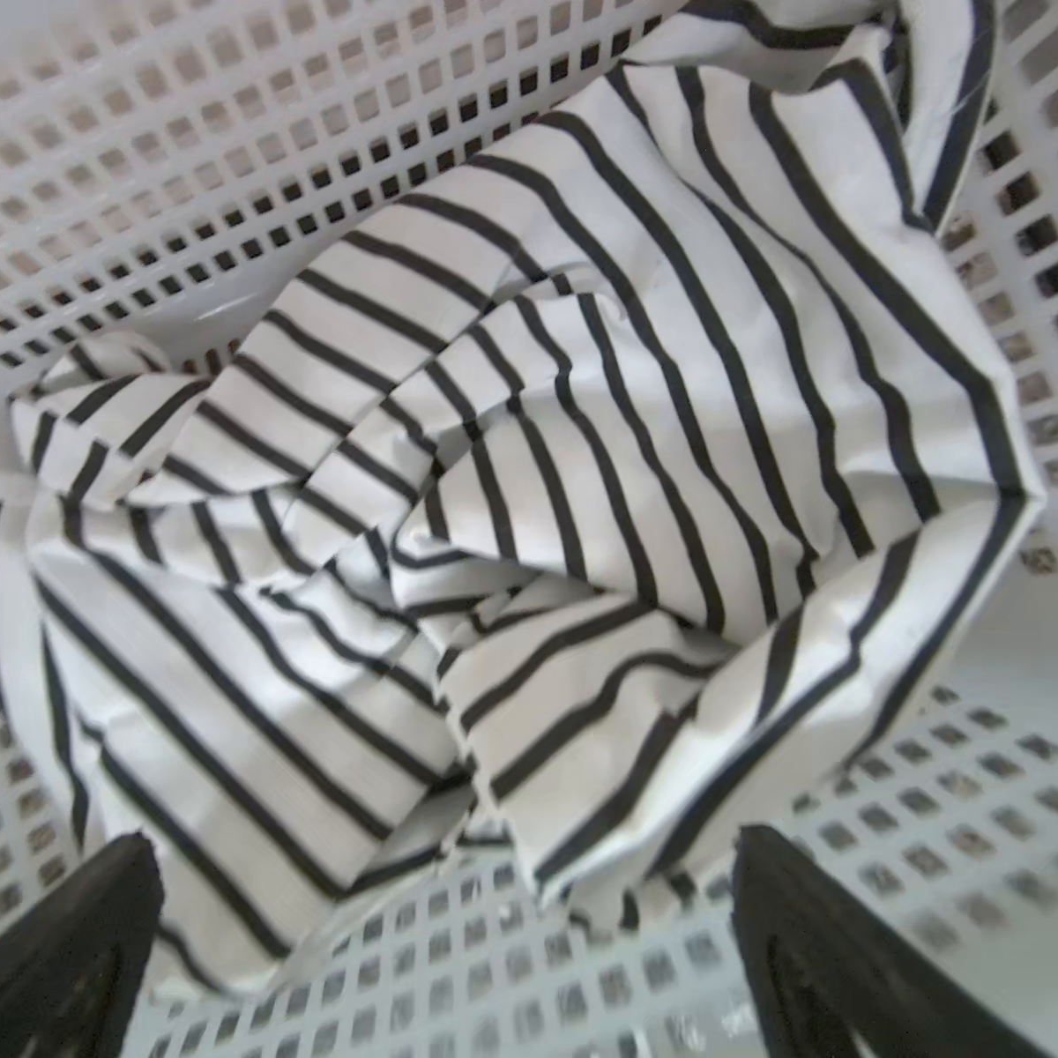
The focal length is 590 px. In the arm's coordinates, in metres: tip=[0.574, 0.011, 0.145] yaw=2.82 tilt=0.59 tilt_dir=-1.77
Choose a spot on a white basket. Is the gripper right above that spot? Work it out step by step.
White basket: pixel (55, 182)
Going straight down, the gripper lands at: (461, 785)
Gap right in the image ≈ -0.113 m
Gap up in the image ≈ 0.146 m
Image right, in the arm's axes = (cos(yaw), sin(yaw)) = (cos(2.82), sin(2.82)) = (-0.949, 0.316)
Image up, in the arm's axes = (-sin(yaw), cos(yaw)) = (-0.316, -0.949)
Move = gap right * image right + gap up * image up = -0.113 * (-0.949, 0.316) + 0.146 * (-0.316, -0.949) = (0.061, -0.174) m
Goal = tip + move = (0.574, 0.011) + (0.061, -0.174) = (0.635, -0.163) m
Distance to move = sqrt(0.061^2 + (-0.174)^2) = 0.184 m
Lined up (within 0.02 m)? 0.184 >= 0.02, so no
